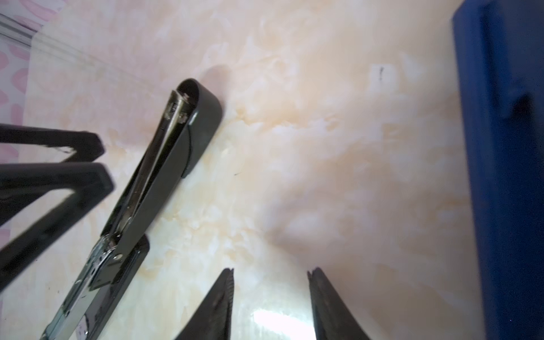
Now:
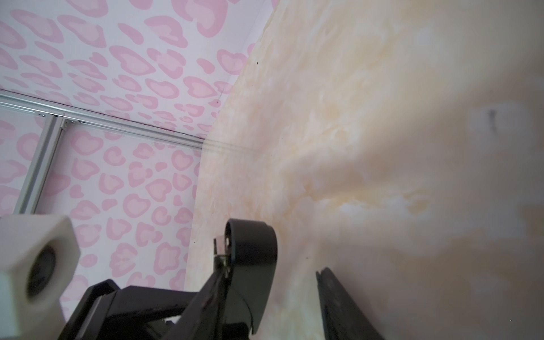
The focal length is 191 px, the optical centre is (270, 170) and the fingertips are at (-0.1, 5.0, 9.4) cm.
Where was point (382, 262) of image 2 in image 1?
[303, 166]
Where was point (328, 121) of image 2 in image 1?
[268, 49]
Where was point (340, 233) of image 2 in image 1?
[271, 150]
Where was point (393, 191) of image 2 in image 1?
[317, 116]
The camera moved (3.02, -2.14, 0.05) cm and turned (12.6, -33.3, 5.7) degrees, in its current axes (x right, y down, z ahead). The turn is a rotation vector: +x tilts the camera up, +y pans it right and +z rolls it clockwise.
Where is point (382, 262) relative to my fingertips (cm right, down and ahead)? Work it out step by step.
Match in image 1: (303, 166)
Lens distortion: small
With the camera's turn undone = (303, 166) rotated by (-12.6, 33.3, -5.7) degrees = (453, 204)
Disparity in x = 453 - 382 = 71 px
Pixels from centre = 453 - 270 = 183 px
Depth = (focal length × move right - pixels from centre × move ahead) / disparity = (191 × 3.02 - 183 × 0.05) / 71 = (576.82 - 9.15) / 71 = 567.67 / 71 = 8.0 cm
Right of the camera ≈ 4.7 cm
Down from the camera ≈ 3.6 cm
From the fingertips = (right, down, depth) - fingertips = (4.7, 3.6, 8.0) - (-0.1, 5.0, 9.4) = (4.8, -1.4, -1.4) cm
Would the fingertips close on that exact spot? no
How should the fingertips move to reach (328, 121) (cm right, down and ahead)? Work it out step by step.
Match in image 1: (268, 49)
Lens distortion: small
With the camera's turn undone = (268, 49) rotated by (-12.6, 33.3, -5.7) degrees = (374, 84)
Disparity in x = 374 - 328 = 46 px
Pixels from centre = 374 - 270 = 104 px
Depth = (focal length × move right - pixels from centre × move ahead) / disparity = (191 × 3.02 - 104 × 0.05) / 46 = (576.82 - 5.2) / 46 = 571.62 / 46 = 12.4 cm
Right of the camera ≈ 3.8 cm
Down from the camera ≈ -3.0 cm
From the fingertips = (right, down, depth) - fingertips = (3.8, -3.0, 12.4) - (-0.1, 5.0, 9.4) = (3.9, -8.0, 3.0) cm
Would the fingertips close on that exact spot? no
